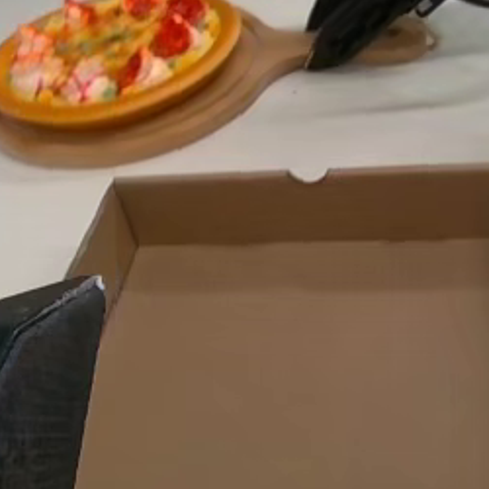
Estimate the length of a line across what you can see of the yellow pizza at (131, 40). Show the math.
True size: about 14.2 cm
Edges: (8, 67), (219, 22)
Apparent size = sqrt((219 - 8)^2 + (67 - 22)^2) = 216 px
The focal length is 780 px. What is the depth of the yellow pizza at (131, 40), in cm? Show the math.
Distance = focal length * true size / apparent size = 780 * 14.2 / 216 = 51.3 cm
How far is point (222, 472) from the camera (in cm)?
28.9
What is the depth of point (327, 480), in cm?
28.3
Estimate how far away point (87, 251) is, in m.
0.336
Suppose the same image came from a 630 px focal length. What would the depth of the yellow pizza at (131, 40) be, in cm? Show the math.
Distance = focal length * true size / apparent size = 630 * 14.2 / 216 = 41.4 cm
